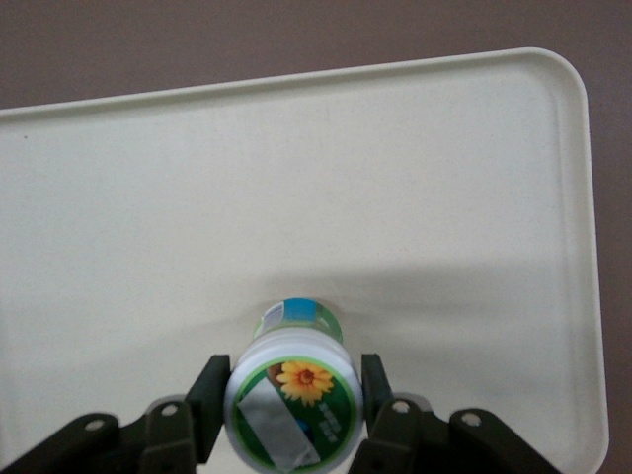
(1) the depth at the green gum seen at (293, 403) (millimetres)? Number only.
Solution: 137
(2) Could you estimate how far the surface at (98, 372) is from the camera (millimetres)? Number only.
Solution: 235
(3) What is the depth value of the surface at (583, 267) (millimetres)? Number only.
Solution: 233
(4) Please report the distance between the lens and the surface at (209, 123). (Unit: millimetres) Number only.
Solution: 226
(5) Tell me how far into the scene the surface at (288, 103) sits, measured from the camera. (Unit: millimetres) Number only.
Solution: 225
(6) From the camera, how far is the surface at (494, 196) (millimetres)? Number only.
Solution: 230
